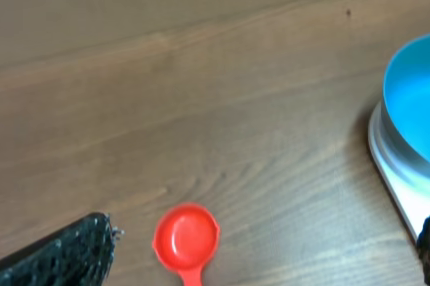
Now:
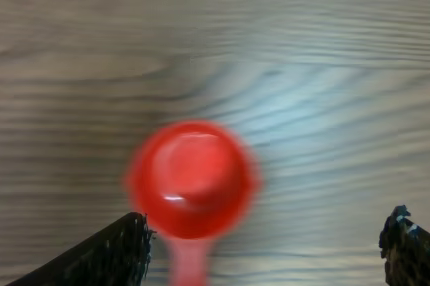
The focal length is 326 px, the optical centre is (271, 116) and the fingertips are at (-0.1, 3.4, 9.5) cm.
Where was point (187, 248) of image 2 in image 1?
[188, 275]
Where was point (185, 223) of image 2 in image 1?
[185, 263]
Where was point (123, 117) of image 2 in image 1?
[151, 221]
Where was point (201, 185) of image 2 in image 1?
[192, 241]
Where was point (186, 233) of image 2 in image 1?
[186, 268]
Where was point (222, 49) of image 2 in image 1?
[196, 171]
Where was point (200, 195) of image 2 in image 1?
[192, 246]
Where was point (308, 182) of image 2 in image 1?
[260, 228]
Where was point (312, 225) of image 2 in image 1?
[269, 253]
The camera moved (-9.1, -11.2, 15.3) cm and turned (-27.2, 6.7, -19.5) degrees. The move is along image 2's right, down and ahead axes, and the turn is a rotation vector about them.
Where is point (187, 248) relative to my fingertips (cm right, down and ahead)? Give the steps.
Same point in image 1: (188, 275)
Lens distortion: small
With the camera's turn undone = (188, 275) rotated by (27.2, -6.7, 19.5) degrees = (134, 74)
Parallax in y = 74 - 248 = -174 px
Pixels from centre = 74 - 116 = -42 px
Depth = (focal length * move down - pixels from centre * move ahead) / parallax = (326 * (-11.2) - (-42) * 15.3) / (-174) = (-3651.2 - (-642.6)) / (-174) = -3008.6 / (-174) = 17.3 cm
Right of the camera = (x - centre x) * depth / focal length = (187 - 271) * 17.3 / 326 = -4.5 cm
Down from the camera = (y - centre y) * depth / focal length = (248 - 116) * 17.3 / 326 = 7.0 cm
Offset = (right, down, depth) - fingertips = (-4.5, 7.0, 17.3) - (-0.1, 3.4, 9.5) = (-4.4, 3.6, 7.8) cm
Between the fingers? no
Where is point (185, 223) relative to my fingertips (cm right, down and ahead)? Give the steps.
Same point in image 1: (185, 263)
Lens distortion: small
With the camera's turn undone = (185, 263) rotated by (27.2, -6.7, 19.5) degrees = (133, 63)
Parallax in y = 63 - 223 = -160 px
Pixels from centre = 63 - 116 = -53 px
Depth = (focal length * move down - pixels from centre * move ahead) / parallax = (326 * (-11.2) - (-53) * 15.3) / (-160) = (-3651.2 - (-810.9)) / (-160) = -2840.3 / (-160) = 17.8 cm
Right of the camera = (x - centre x) * depth / focal length = (185 - 271) * 17.8 / 326 = -4.7 cm
Down from the camera = (y - centre y) * depth / focal length = (223 - 116) * 17.8 / 326 = 5.8 cm
Offset = (right, down, depth) - fingertips = (-4.7, 5.8, 17.8) - (-0.1, 3.4, 9.5) = (-4.6, 2.4, 8.3) cm
Between the fingers? no
